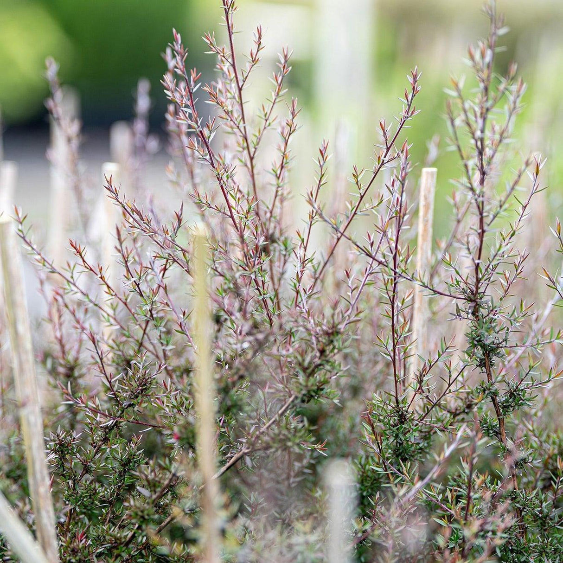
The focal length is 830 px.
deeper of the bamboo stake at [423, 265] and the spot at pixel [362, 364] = spot at pixel [362, 364]
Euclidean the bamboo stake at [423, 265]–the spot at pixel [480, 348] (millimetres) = 68
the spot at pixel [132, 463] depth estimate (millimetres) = 486
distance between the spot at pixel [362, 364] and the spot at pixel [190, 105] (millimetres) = 251
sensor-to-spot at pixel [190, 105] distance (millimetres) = 476
